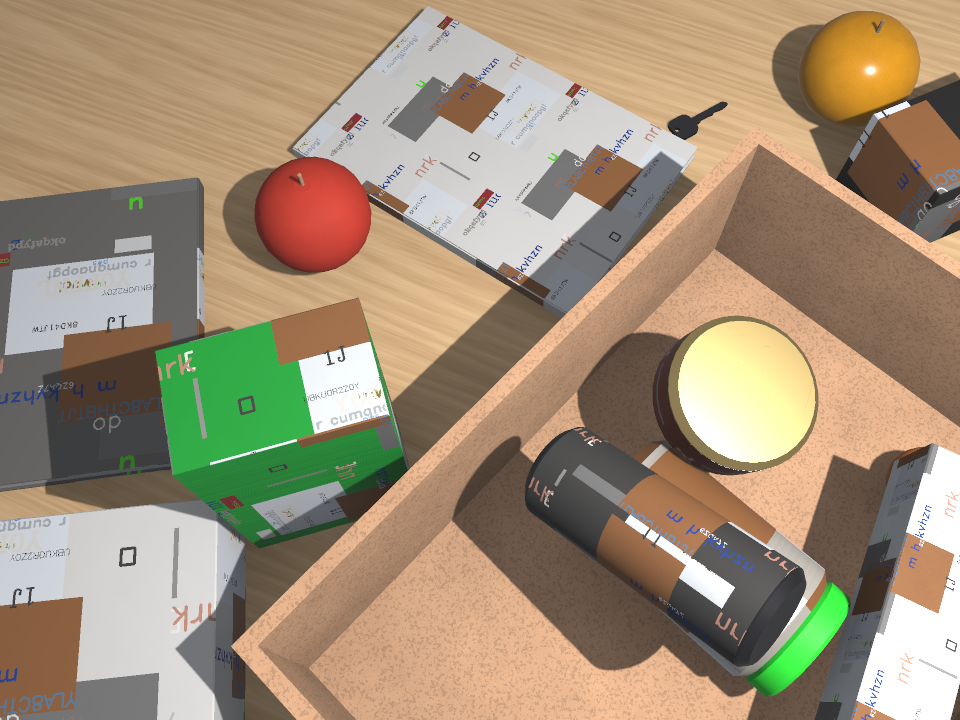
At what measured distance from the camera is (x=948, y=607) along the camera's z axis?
0.431 meters

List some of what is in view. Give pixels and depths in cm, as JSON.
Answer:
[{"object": "key", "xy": [691, 124], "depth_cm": 66.5}, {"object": "box", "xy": [283, 423], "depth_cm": 41.0}]

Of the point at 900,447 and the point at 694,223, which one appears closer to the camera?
the point at 694,223

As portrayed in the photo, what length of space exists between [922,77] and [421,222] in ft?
1.323

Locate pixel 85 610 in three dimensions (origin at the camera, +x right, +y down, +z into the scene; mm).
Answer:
(-210, 134, 474)

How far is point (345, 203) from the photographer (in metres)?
0.574

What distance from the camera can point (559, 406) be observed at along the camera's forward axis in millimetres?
569

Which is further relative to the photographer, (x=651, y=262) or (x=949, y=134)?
(x=949, y=134)

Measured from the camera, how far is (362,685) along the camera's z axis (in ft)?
1.671

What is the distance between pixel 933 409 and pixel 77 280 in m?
0.576

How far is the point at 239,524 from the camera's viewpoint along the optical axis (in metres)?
0.492

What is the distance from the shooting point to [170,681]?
0.458 metres

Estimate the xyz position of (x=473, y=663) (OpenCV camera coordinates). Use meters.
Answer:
(-0.004, 0.175, 0.513)

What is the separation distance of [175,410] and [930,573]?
373mm

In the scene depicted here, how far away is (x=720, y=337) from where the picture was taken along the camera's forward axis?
478mm

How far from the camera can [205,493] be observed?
0.435 meters

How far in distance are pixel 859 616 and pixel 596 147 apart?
0.363 metres

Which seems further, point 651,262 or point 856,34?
point 856,34
